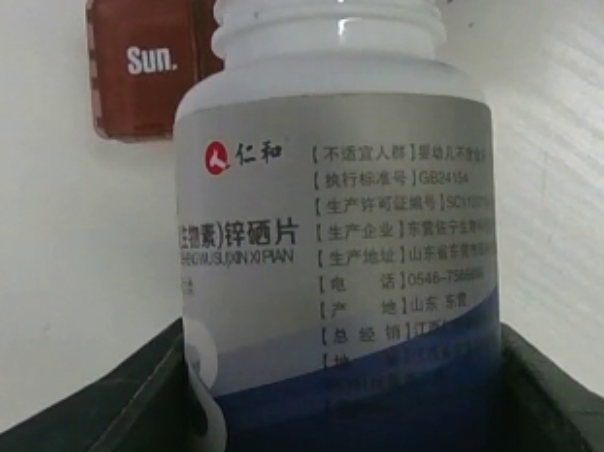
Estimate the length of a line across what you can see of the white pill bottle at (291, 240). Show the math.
Real size ≈ 4.6 cm
Endpoints: (181, 245), (494, 232)
Apparent size = sqrt((494 - 181)^2 + (245 - 232)^2) = 313 px
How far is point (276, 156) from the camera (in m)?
0.099
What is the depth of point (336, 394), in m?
0.098
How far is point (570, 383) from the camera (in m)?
0.110
